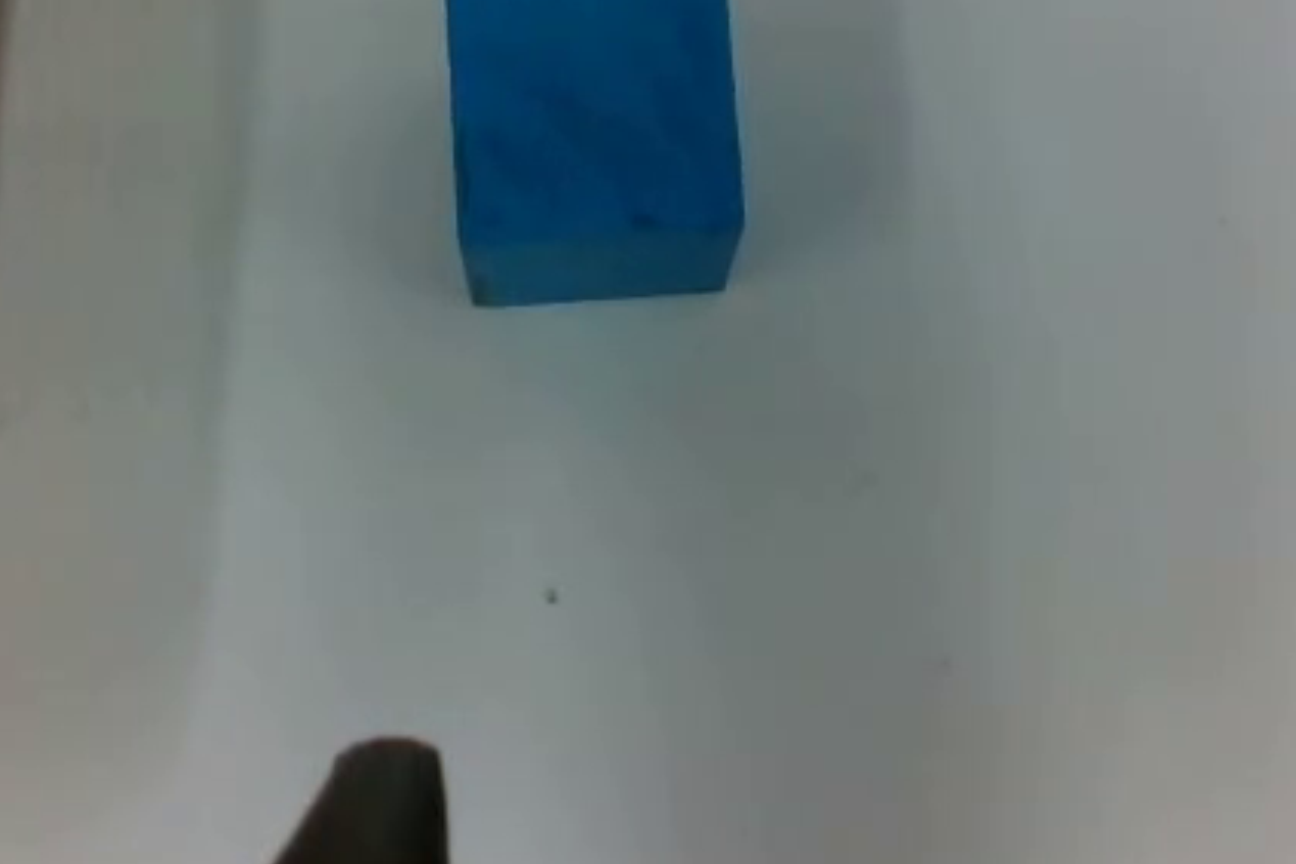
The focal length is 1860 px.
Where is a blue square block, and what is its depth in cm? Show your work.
Position in the image: (586, 68)
Edge pixels: (455, 142), (736, 122)
Size in the image = sqrt((736 - 455)^2 + (142 - 122)^2) = 282 px
True size: about 4.8 cm
Depth = focal length * true size / size in the image = 1860 * 4.8 / 282 = 31.7 cm
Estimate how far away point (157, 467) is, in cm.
36.1
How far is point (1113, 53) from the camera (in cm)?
37.5
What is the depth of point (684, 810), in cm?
34.4
